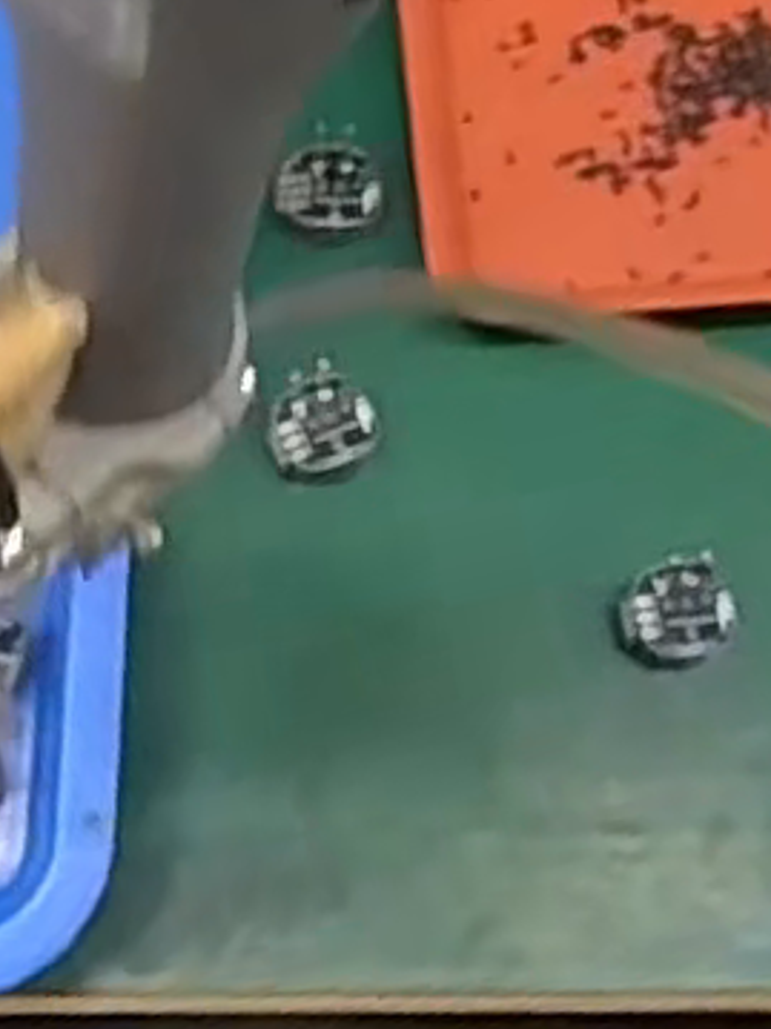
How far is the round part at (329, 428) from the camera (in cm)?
46.4
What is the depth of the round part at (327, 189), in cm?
48.6
